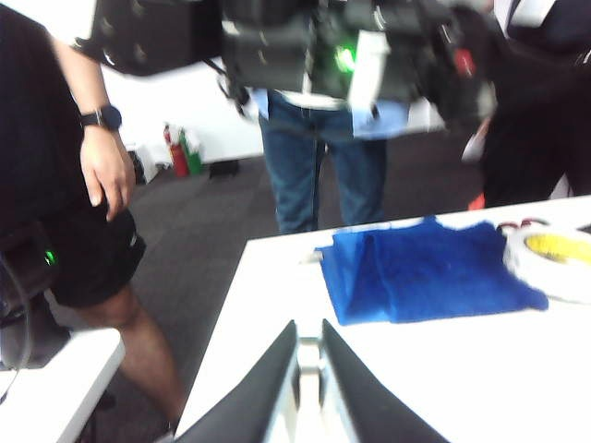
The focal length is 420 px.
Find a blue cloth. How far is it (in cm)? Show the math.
Position in the image: (423, 271)
Edges: (325, 278), (502, 262)
Size in pixels = √((502 - 325)² + (278 - 262)²) = 178 px
Actual size ≈ 19.7 cm
Depth = focal length × actual size / size in pixels = 420 × 19.7 / 178 = 46.5 cm
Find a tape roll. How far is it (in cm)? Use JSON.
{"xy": [545, 245], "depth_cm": 45.8}
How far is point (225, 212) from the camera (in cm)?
223.4
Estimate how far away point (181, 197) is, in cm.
255.8
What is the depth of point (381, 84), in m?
0.22
